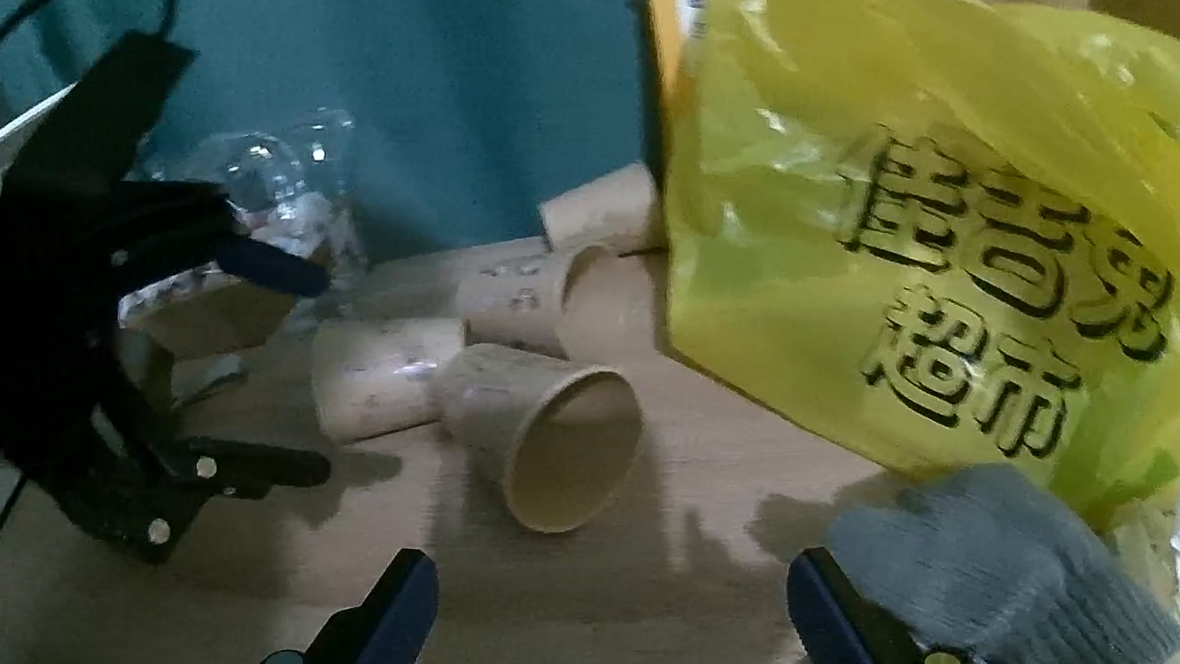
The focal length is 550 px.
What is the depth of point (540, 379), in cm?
21.4
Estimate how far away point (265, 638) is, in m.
0.208
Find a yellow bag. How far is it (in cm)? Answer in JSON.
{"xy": [957, 232], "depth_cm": 18.9}
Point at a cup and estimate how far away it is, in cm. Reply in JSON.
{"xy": [543, 400], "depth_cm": 20.2}
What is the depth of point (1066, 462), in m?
0.167
